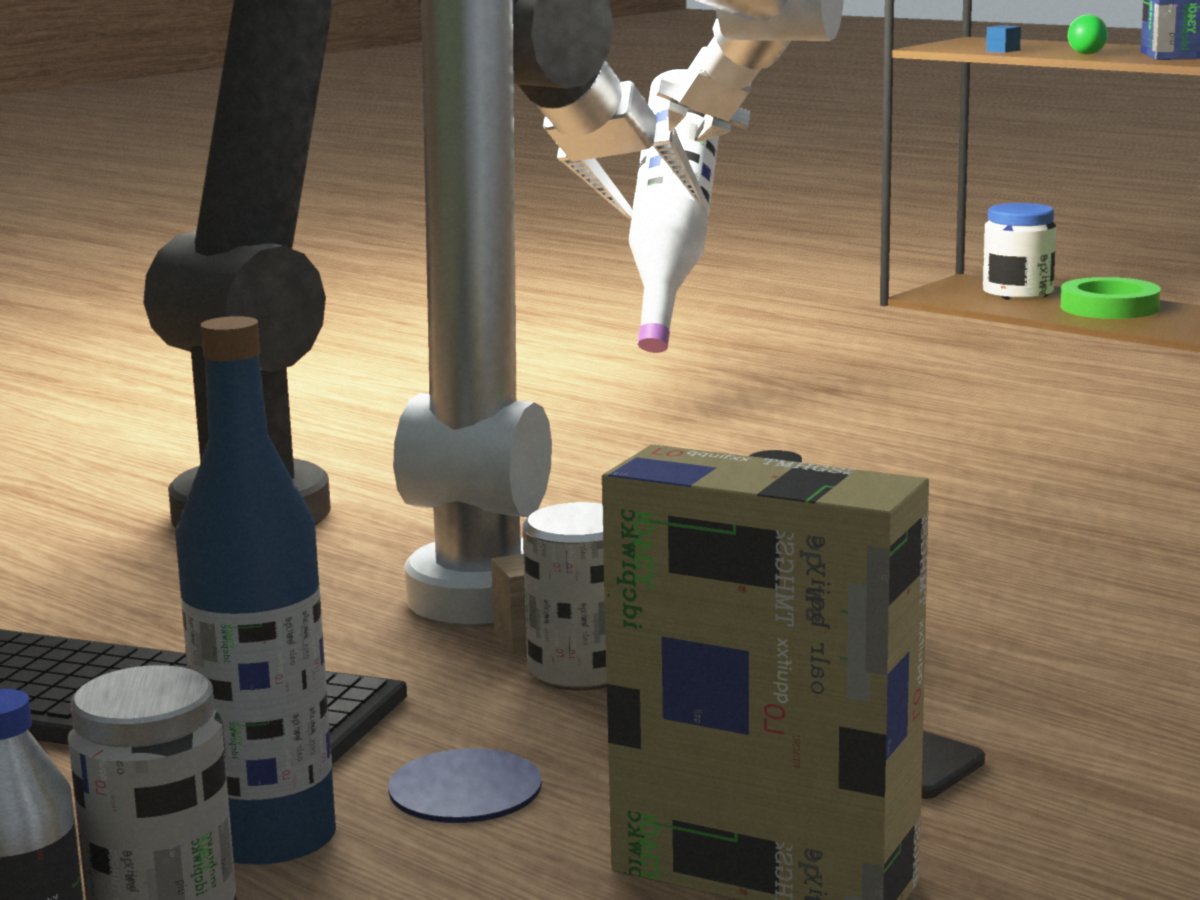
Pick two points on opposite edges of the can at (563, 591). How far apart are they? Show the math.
Actual size ≈ 12.3 cm
Opposite edges: (562, 504), (566, 689)
Size in pixels = √((566 - 562)² + (689 - 504)²) = 185 px
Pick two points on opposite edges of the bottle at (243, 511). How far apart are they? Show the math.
Actual size ≈ 30.6 cm
Opposite edges: (226, 317), (274, 862)
Size in pixels = √((274 - 226)² + (862 - 317)²) = 547 px
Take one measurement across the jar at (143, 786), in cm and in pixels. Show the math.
Actual size ≈ 7.2 cm
Opposite edges: (74, 792), (226, 779)
Size in pixels = √((226 - 74)² + (792 - 779)²) = 153 px
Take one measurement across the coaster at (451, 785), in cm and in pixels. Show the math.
Actual size ≈ 9.1 cm
Opposite edges: (389, 785), (540, 785)
Size in pixels = 540 - 389 = 151 px
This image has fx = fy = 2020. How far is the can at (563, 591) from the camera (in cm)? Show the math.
Depth = focal length · actual size / size in pixels = 2020 · 12.3 / 185 = 134.3 cm
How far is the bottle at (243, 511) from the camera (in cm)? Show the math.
Depth = focal length · actual size / size in pixels = 2020 · 30.6 / 547 = 113.0 cm
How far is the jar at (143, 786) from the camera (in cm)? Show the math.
Depth = focal length · actual size / size in pixels = 2020 · 7.2 / 153 = 95.1 cm
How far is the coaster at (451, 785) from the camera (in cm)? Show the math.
Depth = focal length · actual size / size in pixels = 2020 · 9.1 / 151 = 121.7 cm
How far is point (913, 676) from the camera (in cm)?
103.9
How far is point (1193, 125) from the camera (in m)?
3.779
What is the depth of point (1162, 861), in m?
1.106
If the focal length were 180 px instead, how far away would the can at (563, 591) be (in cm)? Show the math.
Depth = focal length · actual size / size in pixels = 180 · 12.3 / 185 = 12.0 cm
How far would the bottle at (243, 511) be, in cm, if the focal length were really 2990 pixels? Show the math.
Depth = focal length · actual size / size in pixels = 2990 · 30.6 / 547 = 167.3 cm
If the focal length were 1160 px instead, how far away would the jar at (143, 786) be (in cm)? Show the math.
Depth = focal length · actual size / size in pixels = 1160 · 7.2 / 153 = 54.6 cm
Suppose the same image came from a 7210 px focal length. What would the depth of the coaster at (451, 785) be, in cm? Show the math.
Depth = focal length · actual size / size in pixels = 7210 · 9.1 / 151 = 434.5 cm
